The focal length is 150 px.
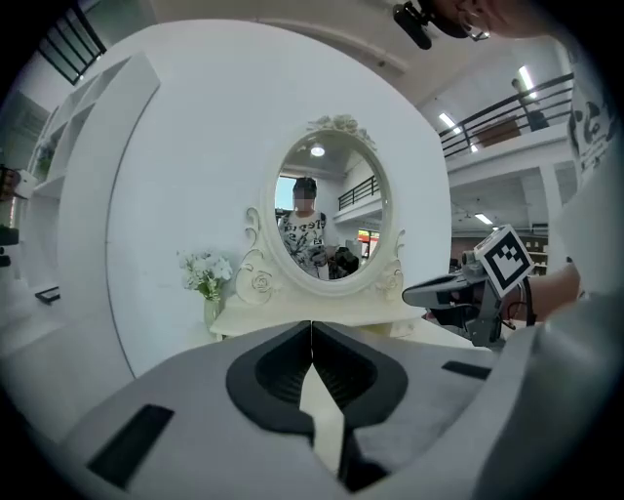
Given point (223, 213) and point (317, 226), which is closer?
point (223, 213)

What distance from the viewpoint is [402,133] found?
23.41 inches

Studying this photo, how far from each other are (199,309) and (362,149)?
0.89 metres

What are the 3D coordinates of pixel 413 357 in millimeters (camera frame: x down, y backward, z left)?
(51, -53, -49)

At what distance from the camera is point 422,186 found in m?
0.64

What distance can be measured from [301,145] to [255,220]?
0.32 meters

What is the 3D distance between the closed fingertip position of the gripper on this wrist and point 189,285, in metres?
0.34

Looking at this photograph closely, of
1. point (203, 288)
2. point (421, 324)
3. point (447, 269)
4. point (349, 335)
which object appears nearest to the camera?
point (349, 335)

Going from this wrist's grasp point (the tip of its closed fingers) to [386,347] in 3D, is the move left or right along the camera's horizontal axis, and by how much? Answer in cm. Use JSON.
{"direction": "right", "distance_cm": 3.3}

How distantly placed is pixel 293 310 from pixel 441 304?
0.42 m

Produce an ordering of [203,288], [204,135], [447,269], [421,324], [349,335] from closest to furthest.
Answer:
[349,335] → [203,288] → [204,135] → [421,324] → [447,269]

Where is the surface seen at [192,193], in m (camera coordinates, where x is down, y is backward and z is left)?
(-0.195, -0.408, 0.407)

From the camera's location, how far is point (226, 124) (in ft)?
1.34

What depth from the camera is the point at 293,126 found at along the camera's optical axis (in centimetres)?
45.0

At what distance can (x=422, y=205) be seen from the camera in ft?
2.09

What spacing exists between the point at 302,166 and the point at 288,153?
7.3 cm

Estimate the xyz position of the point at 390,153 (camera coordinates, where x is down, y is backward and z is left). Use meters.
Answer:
(-0.441, -0.555, -0.361)

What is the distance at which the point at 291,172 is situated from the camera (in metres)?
0.48

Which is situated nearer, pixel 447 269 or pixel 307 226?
pixel 307 226

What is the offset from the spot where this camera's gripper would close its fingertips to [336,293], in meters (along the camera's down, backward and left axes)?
(0.099, -0.397, -0.082)

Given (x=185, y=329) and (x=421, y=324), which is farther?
(x=421, y=324)

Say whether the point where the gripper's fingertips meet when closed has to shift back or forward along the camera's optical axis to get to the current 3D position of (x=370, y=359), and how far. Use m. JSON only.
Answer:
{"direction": "back", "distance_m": 0.053}

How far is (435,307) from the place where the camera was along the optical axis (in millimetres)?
163

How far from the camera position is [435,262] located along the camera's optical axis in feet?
2.30

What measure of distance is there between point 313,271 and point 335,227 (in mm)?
192

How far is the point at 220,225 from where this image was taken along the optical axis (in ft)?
1.44

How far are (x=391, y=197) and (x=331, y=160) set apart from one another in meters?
0.29
